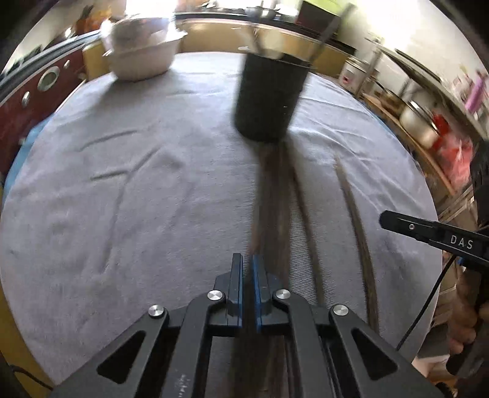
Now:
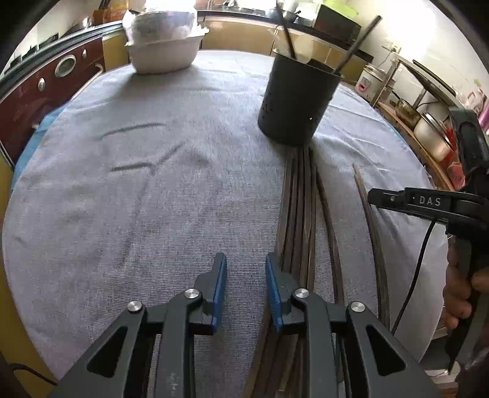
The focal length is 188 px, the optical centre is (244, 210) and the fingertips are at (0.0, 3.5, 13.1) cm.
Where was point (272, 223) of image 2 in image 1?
[245, 221]
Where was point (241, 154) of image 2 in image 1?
[213, 154]
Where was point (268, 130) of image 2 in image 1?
[241, 128]
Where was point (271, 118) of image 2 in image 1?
[243, 116]
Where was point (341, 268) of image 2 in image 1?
[320, 262]
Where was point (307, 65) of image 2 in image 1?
[275, 59]
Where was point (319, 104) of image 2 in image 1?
[290, 98]
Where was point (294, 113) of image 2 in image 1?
[264, 109]
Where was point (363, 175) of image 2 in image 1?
[344, 166]
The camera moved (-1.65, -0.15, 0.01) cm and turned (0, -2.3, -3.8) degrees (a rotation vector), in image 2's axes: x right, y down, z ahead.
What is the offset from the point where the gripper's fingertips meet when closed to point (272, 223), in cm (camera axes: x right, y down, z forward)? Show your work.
Same point in image 1: (245, 221)
Lens distortion: small
Without the rotation = (245, 221) rotated by (0, 2.3, 3.8) degrees = (252, 221)
Shift in x = 252 - 272 = -20 px
Pixels from centre = 252 - 244 = 8 px
Depth = (focal length × move right - pixels from centre × move ahead) / shift = (188 × (-1.65) - 8 × 0.01) / (-20) = (-310.2 - 0.08) / (-20) = -310.28 / (-20) = 15.5 cm
Right of the camera = (x - centre x) × depth / focal length = (272 - 244) × 15.5 / 188 = 2.3 cm
Down from the camera = (y - centre y) × depth / focal length = (223 - 210) × 15.5 / 188 = 1.1 cm
Offset = (right, down, depth) - fingertips = (2.3, 1.1, 15.5) - (0.0, 3.5, 13.1) = (2.3, -2.4, 2.4) cm
Between the fingers? no
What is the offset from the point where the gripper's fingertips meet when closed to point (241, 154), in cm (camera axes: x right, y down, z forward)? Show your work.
Same point in image 1: (213, 154)
Lens distortion: small
Without the rotation = (213, 154) rotated by (0, 2.3, 3.8) degrees = (224, 153)
Shift in x = 224 - 241 = -17 px
Pixels from centre = 224 - 244 = -20 px
Depth = (focal length × move right - pixels from centre × move ahead) / shift = (188 × (-1.65) - (-20) × 0.01) / (-17) = (-310.2 - (-0.2)) / (-17) = -310 / (-17) = 18.2 cm
Right of the camera = (x - centre x) × depth / focal length = (241 - 244) × 18.2 / 188 = -0.3 cm
Down from the camera = (y - centre y) × depth / focal length = (154 - 210) × 18.2 / 188 = -5.4 cm
Offset = (right, down, depth) - fingertips = (-0.3, -5.4, 18.2) - (0.0, 3.5, 13.1) = (-0.3, -8.9, 5.1) cm
Between the fingers? no
